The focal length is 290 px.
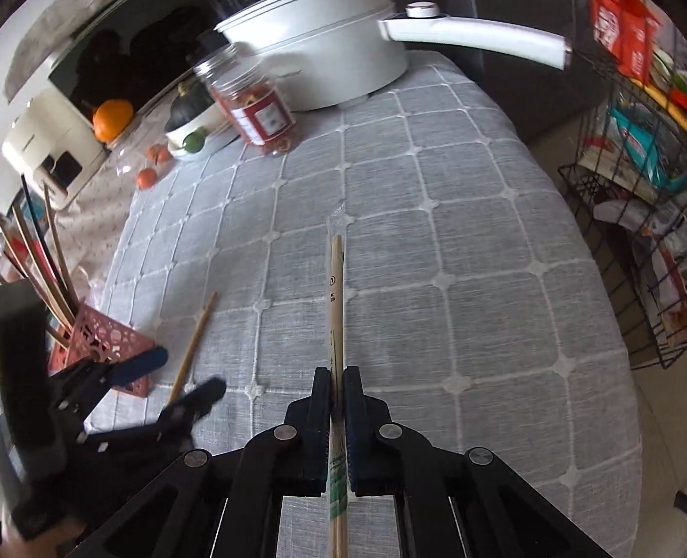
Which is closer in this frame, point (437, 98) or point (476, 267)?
point (476, 267)

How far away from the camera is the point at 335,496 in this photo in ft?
0.329

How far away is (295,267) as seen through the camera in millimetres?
240

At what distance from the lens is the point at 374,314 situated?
0.198 m

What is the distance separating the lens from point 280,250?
0.254m

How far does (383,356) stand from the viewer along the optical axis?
182 millimetres

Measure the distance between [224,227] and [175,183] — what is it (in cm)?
20.0

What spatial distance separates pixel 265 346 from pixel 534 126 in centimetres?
76.2

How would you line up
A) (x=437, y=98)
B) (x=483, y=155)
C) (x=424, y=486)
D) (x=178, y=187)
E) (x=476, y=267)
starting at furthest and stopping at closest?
(x=178, y=187) → (x=437, y=98) → (x=483, y=155) → (x=476, y=267) → (x=424, y=486)

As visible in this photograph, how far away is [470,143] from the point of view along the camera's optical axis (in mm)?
240

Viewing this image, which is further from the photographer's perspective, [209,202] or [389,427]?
[209,202]

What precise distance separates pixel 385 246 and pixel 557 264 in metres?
0.132

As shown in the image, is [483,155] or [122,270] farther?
[122,270]

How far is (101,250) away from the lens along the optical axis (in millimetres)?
561

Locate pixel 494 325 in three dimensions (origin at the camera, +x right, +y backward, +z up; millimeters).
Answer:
(96, -166, -28)

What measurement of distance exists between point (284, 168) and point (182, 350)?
0.731 feet

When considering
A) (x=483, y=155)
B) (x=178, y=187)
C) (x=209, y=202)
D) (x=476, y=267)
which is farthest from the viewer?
(x=178, y=187)

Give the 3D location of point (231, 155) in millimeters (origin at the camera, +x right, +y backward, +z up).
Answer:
(-158, -367, 179)

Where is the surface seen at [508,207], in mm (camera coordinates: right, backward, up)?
(131, -200, 59)

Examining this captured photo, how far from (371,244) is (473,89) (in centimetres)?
26.2

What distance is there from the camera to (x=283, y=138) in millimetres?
307

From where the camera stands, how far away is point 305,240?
0.820ft

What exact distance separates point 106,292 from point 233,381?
31.6cm
